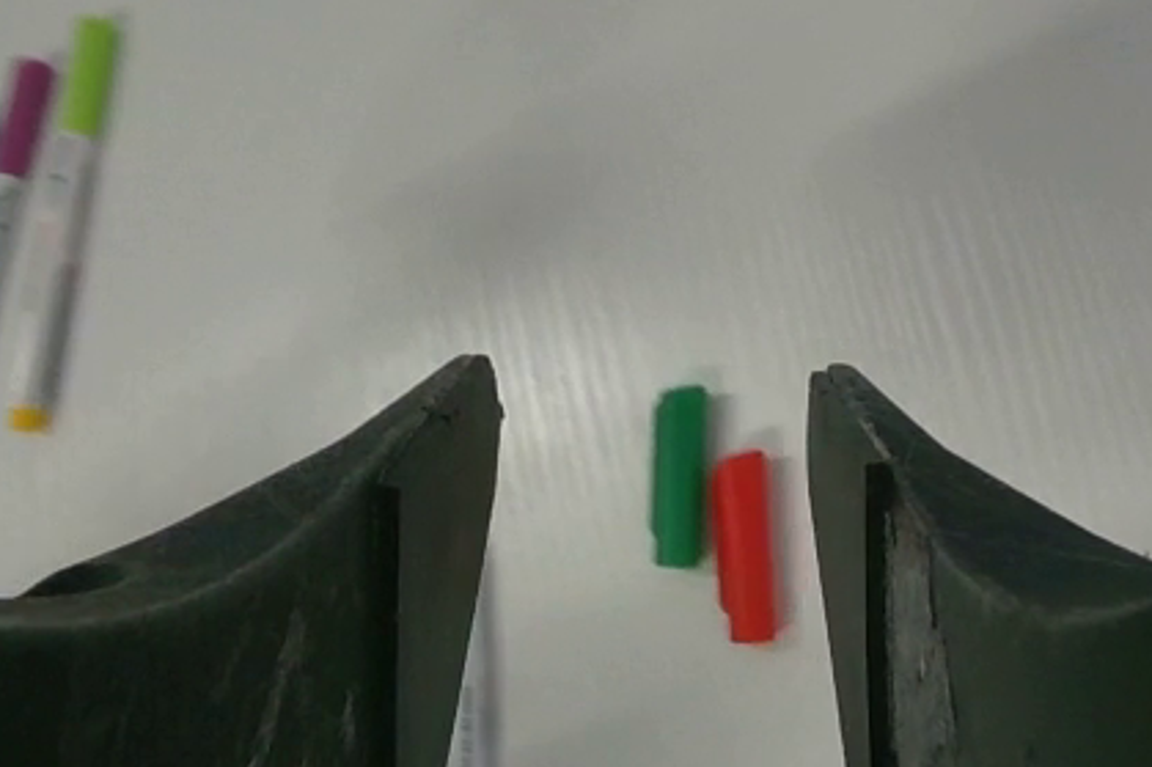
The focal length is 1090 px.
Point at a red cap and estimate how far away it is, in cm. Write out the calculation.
Location: (743, 479)
Endpoints: (739, 455), (749, 641)
Span in the image = √((749 − 739)² + (641 − 455)²) = 186 px
Actual span ≈ 4.0 cm
Depth = focal length × actual span / span in the image = 1090 × 4.0 / 186 = 23.4 cm
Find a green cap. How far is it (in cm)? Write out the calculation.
Location: (97, 34)
Endpoints: (78, 134), (101, 18)
Span in the image = √((101 − 78)² + (134 − 18)²) = 118 px
Actual span ≈ 4.2 cm
Depth = focal length × actual span / span in the image = 1090 × 4.2 / 118 = 38.8 cm
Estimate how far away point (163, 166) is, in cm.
35.0
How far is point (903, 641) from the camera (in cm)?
8.6
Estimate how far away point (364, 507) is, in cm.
9.2
